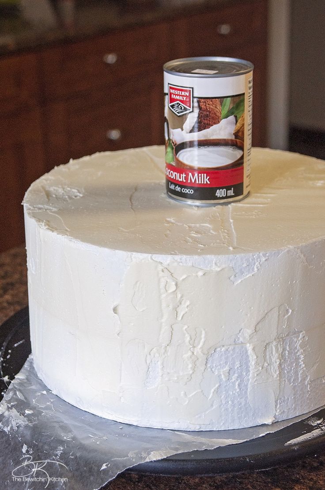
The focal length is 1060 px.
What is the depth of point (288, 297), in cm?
80.2
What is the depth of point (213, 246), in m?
0.796
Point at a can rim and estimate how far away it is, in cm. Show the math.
Position in the image: (207, 58)
Opposite edges: (162, 67), (253, 66)
Size in pixels = √((253 − 162)² + (67 − 66)²) = 91 px
True size ≈ 7.5 cm
Depth = focal length × true size / size in pixels = 1060 × 7.5 / 91 = 87.4 cm
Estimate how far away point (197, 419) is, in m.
0.832
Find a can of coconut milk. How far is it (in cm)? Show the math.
Position in the image: (207, 128)
Opposite edges: (207, 204), (209, 56)
Size in pixels = √((209 − 207)² + (204 − 56)²) = 148 px
True size ≈ 11.8 cm
Depth = focal length × true size / size in pixels = 1060 × 11.8 / 148 = 84.5 cm
